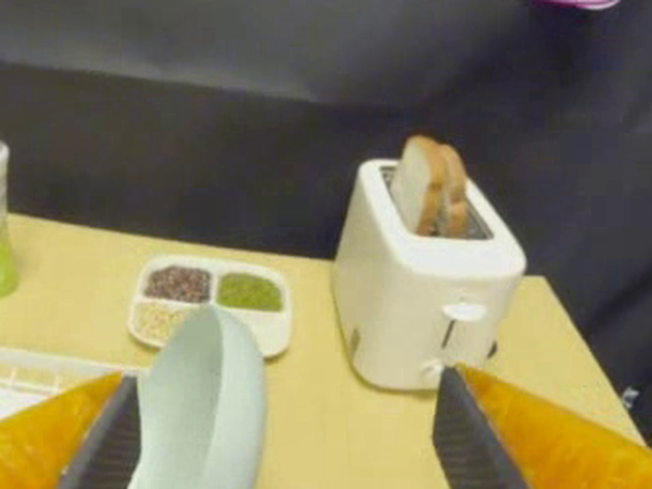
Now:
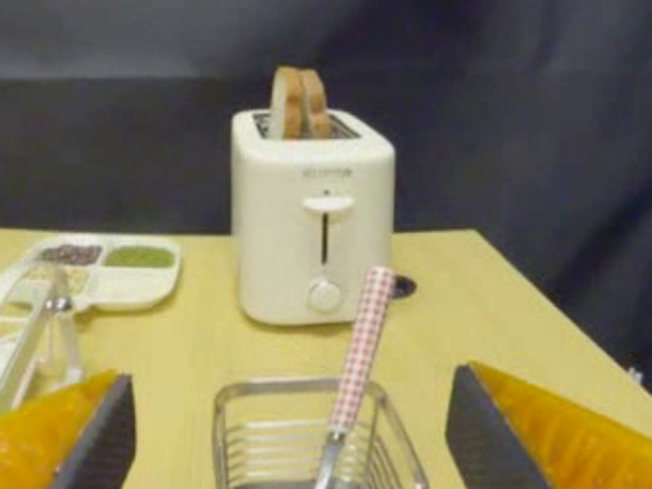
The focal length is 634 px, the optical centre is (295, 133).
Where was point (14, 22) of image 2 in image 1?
[121, 13]
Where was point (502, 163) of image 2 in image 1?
[575, 207]
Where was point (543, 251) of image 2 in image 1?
[589, 290]
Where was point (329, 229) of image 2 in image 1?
[456, 326]
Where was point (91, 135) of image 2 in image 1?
[194, 141]
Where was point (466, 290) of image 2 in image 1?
[530, 343]
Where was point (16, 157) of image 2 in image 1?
[112, 153]
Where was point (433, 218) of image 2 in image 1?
hidden
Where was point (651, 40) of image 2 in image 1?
out of view
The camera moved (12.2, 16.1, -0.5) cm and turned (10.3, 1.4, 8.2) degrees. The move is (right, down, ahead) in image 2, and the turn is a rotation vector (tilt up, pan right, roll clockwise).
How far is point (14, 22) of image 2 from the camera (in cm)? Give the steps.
Match in image 1: (121, 13)
Lens distortion: too large to triangulate
Estimated depth ~ 72.0 cm
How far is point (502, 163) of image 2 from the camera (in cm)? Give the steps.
Match in image 1: (575, 207)
Lens distortion: too large to triangulate
Estimated depth ~ 79.6 cm
